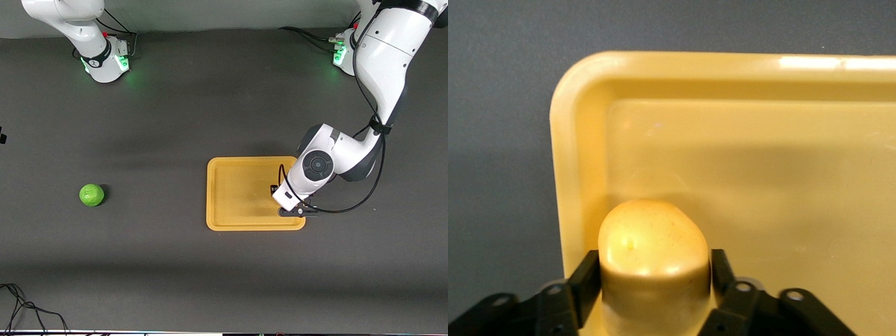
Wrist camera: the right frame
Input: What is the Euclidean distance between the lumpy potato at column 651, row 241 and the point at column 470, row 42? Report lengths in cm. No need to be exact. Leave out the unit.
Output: 17
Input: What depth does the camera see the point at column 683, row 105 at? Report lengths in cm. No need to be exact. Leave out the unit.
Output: 18
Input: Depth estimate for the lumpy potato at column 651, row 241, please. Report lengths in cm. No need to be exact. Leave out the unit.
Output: 14
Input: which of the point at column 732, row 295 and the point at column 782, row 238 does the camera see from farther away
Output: point at column 782, row 238
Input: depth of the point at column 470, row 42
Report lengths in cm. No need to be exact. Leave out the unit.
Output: 17
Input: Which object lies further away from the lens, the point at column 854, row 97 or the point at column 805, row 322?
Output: point at column 854, row 97
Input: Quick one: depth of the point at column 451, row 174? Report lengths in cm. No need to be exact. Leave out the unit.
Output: 19
